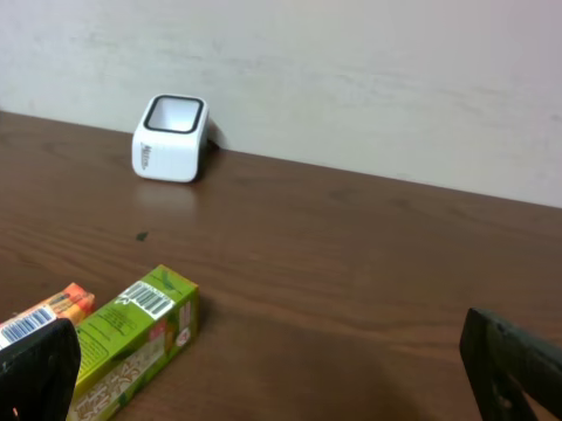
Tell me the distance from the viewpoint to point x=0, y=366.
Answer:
6.6cm
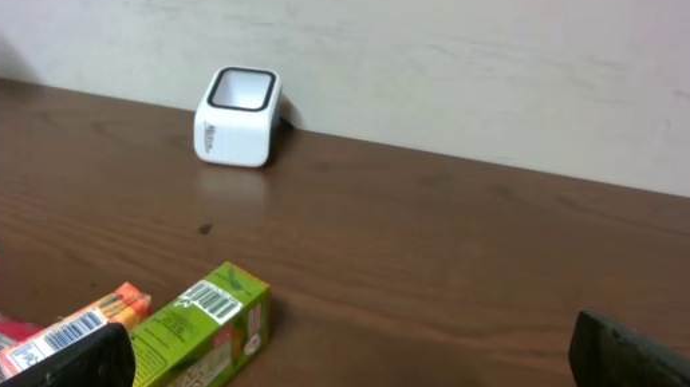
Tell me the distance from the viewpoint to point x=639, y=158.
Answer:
54.8cm
